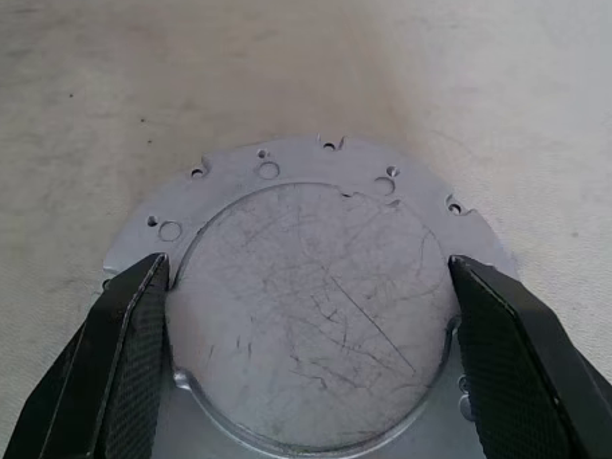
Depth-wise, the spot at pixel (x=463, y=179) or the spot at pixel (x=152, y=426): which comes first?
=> The spot at pixel (x=152, y=426)
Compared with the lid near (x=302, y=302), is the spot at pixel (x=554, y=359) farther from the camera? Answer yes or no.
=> No
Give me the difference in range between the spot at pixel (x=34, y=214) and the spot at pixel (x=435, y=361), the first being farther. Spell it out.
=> Two centimetres
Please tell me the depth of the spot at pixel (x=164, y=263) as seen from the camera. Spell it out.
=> Ten centimetres
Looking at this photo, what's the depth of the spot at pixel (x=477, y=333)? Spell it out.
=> Ten centimetres
